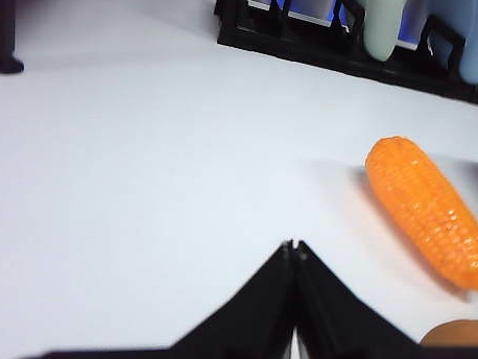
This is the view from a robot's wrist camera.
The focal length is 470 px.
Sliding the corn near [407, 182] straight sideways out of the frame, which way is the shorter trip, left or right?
Right

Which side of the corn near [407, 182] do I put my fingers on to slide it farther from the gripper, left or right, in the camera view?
Left

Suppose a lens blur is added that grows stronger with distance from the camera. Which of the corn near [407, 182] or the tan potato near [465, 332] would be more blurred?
The corn

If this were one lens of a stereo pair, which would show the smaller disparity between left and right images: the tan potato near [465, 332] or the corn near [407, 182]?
The corn

